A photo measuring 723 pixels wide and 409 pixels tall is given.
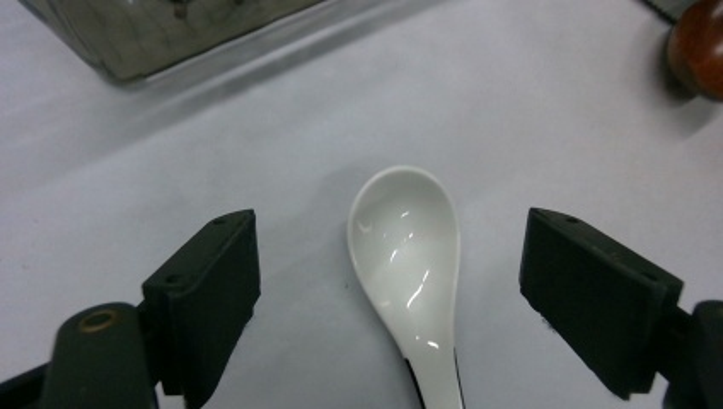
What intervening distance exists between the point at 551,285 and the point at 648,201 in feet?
0.401

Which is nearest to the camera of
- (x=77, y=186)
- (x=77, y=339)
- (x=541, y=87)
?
(x=77, y=339)

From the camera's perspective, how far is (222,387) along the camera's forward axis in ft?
0.425

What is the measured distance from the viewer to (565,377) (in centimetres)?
14.8

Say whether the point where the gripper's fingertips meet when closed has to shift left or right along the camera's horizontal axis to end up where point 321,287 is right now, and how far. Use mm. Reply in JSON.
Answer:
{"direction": "left", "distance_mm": 25}

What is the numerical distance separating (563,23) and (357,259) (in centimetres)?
15.9

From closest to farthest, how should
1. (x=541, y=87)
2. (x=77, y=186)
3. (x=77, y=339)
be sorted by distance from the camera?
1. (x=77, y=339)
2. (x=77, y=186)
3. (x=541, y=87)

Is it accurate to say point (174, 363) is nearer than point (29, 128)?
Yes

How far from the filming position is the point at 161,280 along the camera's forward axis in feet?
0.214

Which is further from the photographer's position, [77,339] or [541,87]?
[541,87]

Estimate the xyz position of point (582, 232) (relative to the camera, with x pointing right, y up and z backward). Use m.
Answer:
(0.049, -0.006, -0.082)

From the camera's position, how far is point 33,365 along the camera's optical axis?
123 mm

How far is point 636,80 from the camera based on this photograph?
0.183 m

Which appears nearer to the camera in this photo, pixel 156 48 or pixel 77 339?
pixel 77 339

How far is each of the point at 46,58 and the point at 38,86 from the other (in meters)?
0.012

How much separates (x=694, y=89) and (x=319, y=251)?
184mm

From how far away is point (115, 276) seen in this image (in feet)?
0.432

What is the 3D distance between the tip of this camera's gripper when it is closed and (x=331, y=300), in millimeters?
45

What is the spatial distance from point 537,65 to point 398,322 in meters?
0.137

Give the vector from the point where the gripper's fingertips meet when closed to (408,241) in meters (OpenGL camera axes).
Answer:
(0.009, -0.007, -0.033)

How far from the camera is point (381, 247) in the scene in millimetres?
143

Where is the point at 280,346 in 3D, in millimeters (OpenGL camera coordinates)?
(-29, -52, -135)

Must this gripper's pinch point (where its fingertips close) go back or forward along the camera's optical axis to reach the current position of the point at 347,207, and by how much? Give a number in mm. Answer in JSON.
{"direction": "forward", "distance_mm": 36}

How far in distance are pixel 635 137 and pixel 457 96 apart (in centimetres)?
9.0

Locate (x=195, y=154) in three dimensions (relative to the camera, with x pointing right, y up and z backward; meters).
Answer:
(-0.065, 0.020, -0.145)

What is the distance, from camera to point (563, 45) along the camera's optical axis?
0.593 feet

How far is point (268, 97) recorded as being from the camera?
15.4cm
